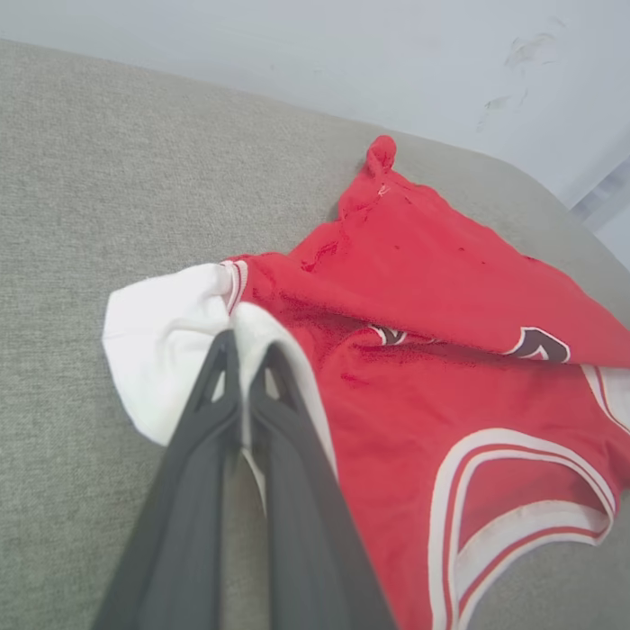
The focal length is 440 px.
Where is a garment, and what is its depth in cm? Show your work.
Location: (502, 419)
Opposite edges: (246, 256), (600, 540)
Apparent size = sqrt((600 - 246)**2 + (540 - 256)**2) = 454 px
Physical size ~ 26.2 cm
Depth = focal length * physical size / apparent size = 440 * 26.2 / 454 = 25.4 cm
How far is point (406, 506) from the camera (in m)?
0.20
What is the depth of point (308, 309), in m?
0.24
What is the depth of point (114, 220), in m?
0.23
